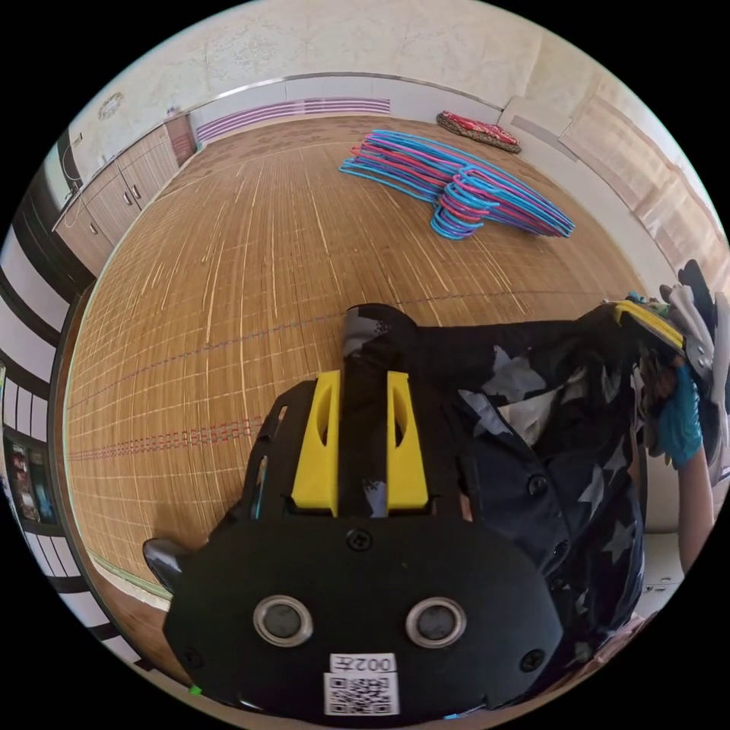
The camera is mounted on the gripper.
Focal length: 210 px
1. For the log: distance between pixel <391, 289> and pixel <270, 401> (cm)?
Roughly 26.4 centimetres.
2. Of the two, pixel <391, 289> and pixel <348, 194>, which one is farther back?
Pixel <348, 194>.
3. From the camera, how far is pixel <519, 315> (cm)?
Roughly 36.2 centimetres.
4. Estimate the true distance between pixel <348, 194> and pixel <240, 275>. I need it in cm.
Roughly 38.1 centimetres.
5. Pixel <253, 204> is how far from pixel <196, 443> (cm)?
Roughly 63.2 centimetres.
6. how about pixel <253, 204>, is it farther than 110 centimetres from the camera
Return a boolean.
False
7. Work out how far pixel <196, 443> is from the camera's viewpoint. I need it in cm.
Roughly 24.3 centimetres.
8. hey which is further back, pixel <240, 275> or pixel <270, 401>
Pixel <240, 275>.
